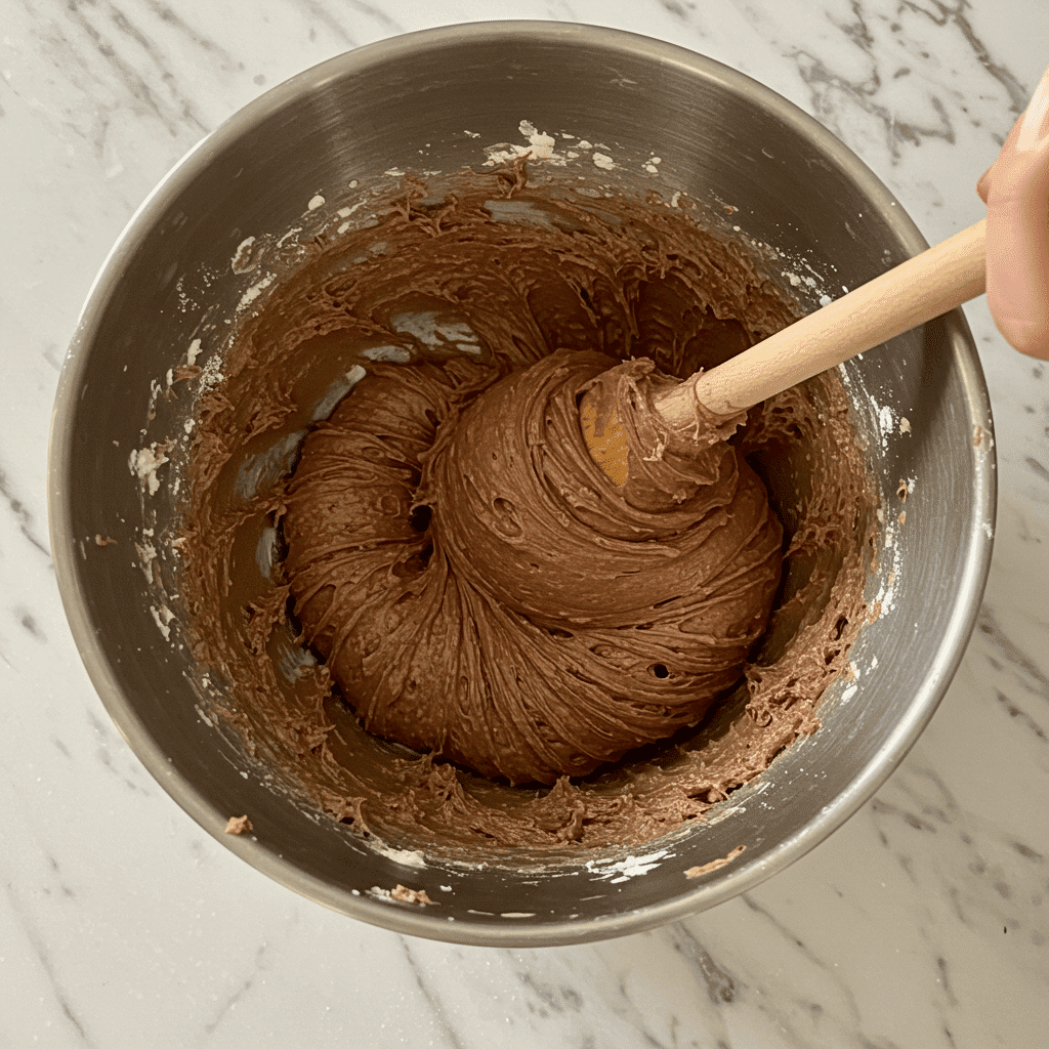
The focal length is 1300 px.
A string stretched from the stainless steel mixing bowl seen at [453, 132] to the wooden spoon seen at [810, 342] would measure 11.8 cm.
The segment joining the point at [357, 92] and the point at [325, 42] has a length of 10.5 cm.
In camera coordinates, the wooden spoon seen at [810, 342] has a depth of 32.6 cm.
